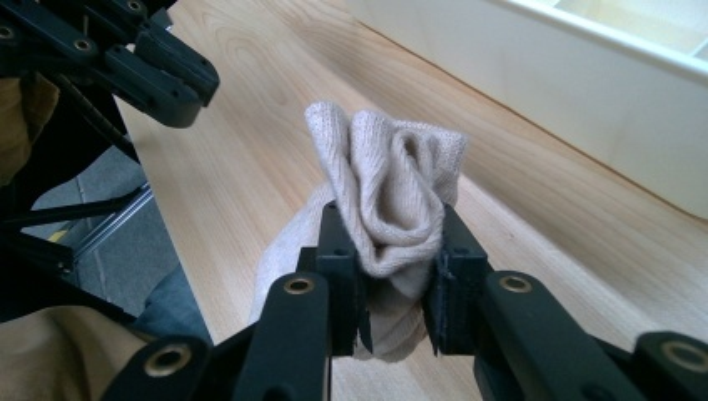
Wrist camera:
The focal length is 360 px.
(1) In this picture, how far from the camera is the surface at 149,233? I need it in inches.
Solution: It's about 51.4 inches away.
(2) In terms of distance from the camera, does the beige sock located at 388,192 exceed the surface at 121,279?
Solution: No.
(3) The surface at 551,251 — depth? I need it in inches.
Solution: The camera is 6.4 inches from the surface at 551,251.
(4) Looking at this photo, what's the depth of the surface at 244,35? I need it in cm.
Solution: 33.6 centimetres or so.
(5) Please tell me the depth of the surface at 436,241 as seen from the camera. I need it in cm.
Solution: Estimated at 7.8 centimetres.
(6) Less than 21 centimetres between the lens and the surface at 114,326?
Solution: No.
